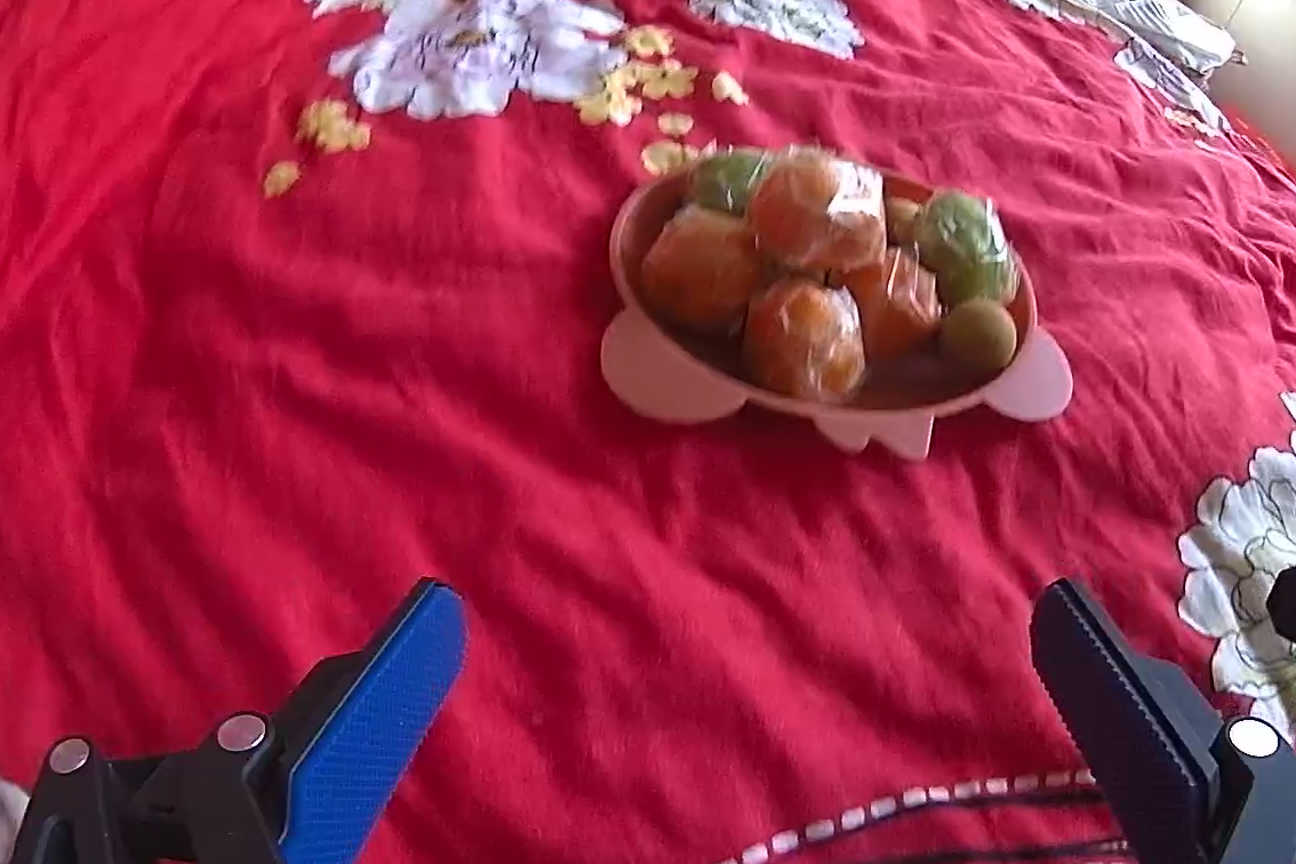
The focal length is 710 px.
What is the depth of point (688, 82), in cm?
30.5
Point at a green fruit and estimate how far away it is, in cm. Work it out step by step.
Pixel: (976, 335)
Edges: (953, 309), (1007, 364)
Size in pixels = √((1007 − 953)² + (364 − 309)²) = 77 px
Actual size ≈ 2.6 cm
Depth = focal length × actual size / size in pixels = 710 × 2.6 / 77 = 24.0 cm
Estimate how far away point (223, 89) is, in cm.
25.5
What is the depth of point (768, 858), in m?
0.14
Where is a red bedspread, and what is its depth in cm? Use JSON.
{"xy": [240, 304], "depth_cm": 19.1}
